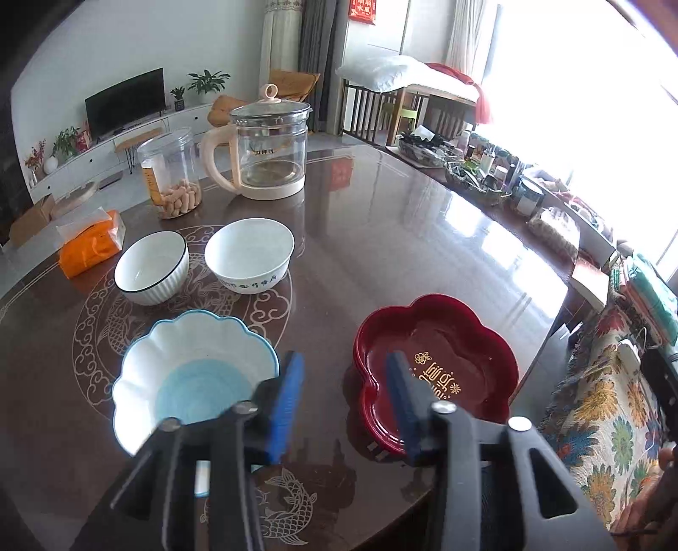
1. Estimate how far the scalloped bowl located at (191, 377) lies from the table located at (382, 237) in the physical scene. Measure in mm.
About 347 mm, straight-line.
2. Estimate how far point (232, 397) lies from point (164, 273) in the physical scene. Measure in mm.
About 202 mm, straight-line.
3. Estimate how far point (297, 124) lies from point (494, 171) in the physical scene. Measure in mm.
About 803 mm, straight-line.
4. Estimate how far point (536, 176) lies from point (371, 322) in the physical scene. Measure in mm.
About 1076 mm, straight-line.
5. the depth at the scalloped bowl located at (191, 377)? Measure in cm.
Roughly 22.7 cm from the viewpoint.
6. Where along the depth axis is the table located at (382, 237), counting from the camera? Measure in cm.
The depth is 42.5 cm.
